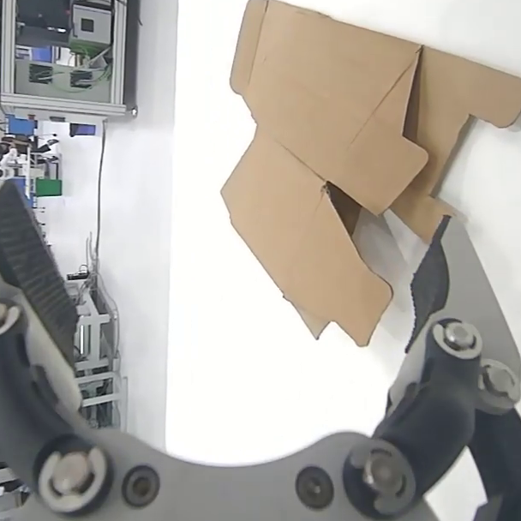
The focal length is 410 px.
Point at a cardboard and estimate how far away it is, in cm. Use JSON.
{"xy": [362, 117], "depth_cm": 20.5}
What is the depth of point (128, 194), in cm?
318.6
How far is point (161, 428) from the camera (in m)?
2.543
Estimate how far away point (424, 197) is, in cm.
18.8
